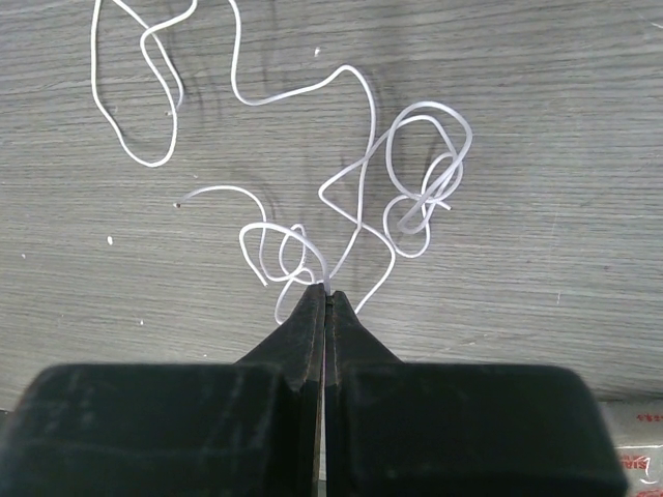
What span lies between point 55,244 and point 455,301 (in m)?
0.26

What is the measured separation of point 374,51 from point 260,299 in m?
0.15

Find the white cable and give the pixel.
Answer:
(367, 157)

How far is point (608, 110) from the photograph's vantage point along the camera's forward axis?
0.16m

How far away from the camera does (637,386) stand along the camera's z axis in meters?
0.20

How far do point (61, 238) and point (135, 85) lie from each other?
12.4 cm

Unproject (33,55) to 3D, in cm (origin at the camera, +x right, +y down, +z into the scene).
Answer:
(-15.6, -10.1, 21.0)

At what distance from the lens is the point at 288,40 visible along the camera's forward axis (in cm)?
17.6

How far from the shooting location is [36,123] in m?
0.23

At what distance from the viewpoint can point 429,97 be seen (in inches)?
6.74

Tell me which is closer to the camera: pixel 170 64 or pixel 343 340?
pixel 343 340

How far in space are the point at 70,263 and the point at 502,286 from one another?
0.27 m

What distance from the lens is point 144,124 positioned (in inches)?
8.30

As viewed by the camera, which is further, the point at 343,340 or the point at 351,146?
the point at 351,146

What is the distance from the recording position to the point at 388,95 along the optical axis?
17.5 cm

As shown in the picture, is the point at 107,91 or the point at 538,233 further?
the point at 107,91

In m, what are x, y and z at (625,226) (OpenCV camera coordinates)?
(0.126, -0.009, 0.173)

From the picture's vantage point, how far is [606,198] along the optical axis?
0.17 metres
